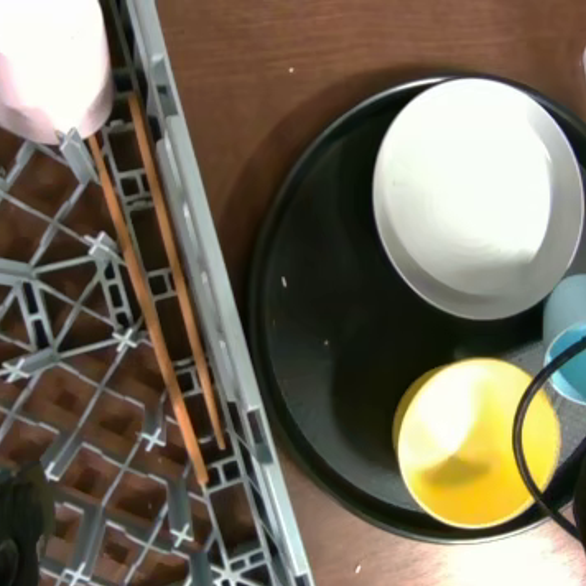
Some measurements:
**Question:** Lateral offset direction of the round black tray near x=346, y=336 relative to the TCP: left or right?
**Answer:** Right

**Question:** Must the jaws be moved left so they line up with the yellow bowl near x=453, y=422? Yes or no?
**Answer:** No

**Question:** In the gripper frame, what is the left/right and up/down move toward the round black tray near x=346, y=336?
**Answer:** Right: 2.2 cm, down: 13.1 cm

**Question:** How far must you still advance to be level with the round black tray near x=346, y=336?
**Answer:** 27.7 cm

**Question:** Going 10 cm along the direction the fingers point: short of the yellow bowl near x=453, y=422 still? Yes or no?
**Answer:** Yes

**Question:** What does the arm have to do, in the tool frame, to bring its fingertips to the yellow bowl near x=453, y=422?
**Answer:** Right: 10.2 cm, down: 18.7 cm, forward: 24.7 cm

